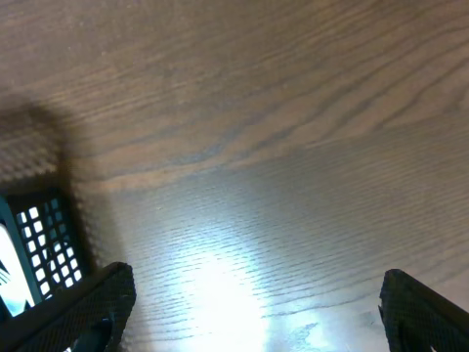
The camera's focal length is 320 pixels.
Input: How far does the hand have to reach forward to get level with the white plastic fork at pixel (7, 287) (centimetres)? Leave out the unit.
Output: 17
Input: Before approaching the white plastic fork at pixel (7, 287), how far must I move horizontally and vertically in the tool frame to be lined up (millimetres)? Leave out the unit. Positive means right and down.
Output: (-258, 171)
